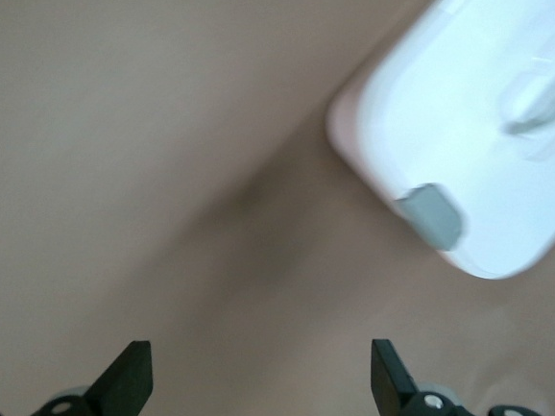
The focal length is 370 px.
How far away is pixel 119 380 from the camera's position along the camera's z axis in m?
0.12

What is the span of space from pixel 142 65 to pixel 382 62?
0.23 metres

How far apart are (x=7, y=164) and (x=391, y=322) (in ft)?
1.58

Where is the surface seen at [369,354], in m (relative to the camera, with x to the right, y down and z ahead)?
(0.127, 0.203, 0.512)

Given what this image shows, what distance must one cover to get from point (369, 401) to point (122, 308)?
0.36 metres

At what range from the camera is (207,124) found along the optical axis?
0.39 meters

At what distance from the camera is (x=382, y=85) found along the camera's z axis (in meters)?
0.27

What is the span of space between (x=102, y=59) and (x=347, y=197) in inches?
11.74

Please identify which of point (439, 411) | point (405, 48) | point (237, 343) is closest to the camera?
point (439, 411)

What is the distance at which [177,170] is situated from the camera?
392mm

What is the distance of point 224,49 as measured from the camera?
1.241 ft

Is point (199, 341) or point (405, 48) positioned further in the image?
point (199, 341)

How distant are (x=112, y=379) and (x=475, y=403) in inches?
25.80

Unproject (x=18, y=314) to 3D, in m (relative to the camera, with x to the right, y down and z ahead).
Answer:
(-0.261, 0.107, 0.377)

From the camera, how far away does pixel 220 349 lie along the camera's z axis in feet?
1.48

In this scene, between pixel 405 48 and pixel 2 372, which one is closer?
pixel 405 48

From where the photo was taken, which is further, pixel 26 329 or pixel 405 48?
pixel 26 329

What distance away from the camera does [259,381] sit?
476 millimetres

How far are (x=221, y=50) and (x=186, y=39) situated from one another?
0.114 feet

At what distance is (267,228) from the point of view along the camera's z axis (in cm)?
43.3

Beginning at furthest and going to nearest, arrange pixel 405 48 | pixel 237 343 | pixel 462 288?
pixel 462 288 > pixel 237 343 > pixel 405 48

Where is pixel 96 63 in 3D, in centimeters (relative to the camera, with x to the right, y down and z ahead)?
(-17.0, -13.6, 35.1)

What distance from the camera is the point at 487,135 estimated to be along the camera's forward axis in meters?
0.30
